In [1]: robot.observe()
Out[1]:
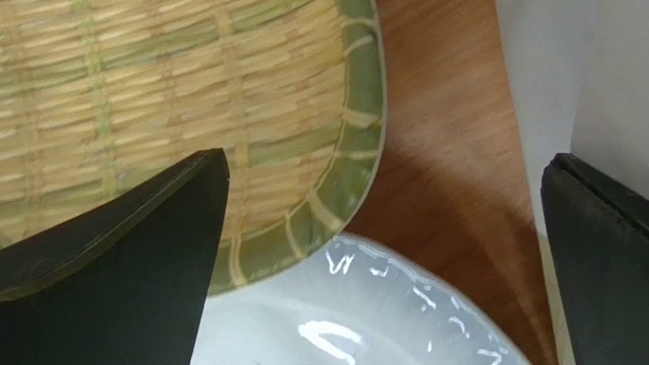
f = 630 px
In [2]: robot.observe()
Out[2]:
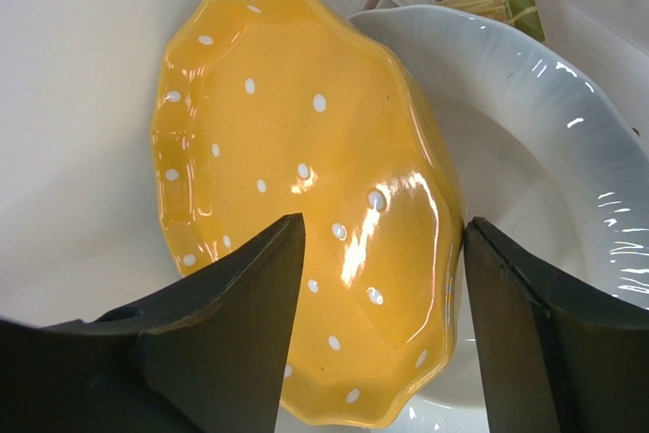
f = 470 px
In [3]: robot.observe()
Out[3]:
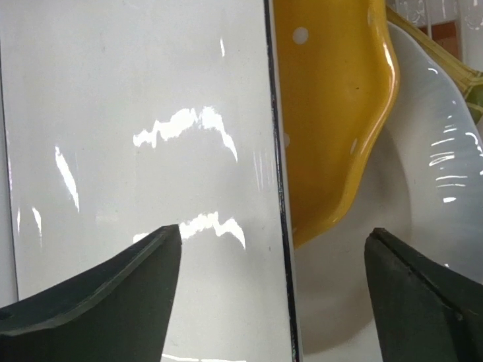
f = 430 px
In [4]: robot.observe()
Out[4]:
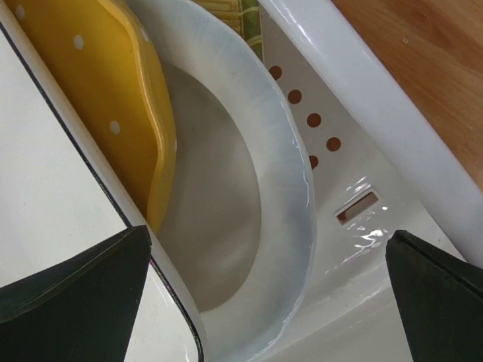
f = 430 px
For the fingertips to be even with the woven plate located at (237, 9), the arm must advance 13 centimetres.
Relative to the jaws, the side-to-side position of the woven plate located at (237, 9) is 2 centimetres left.
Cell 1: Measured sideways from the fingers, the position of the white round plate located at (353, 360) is 1 centimetre left.
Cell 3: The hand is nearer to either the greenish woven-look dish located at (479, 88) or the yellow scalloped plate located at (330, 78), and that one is the yellow scalloped plate.
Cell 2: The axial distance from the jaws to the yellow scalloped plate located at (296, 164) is 5 centimetres.
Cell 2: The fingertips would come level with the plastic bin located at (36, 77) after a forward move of 7 centimetres.
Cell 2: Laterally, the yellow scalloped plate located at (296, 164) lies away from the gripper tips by 4 centimetres left.
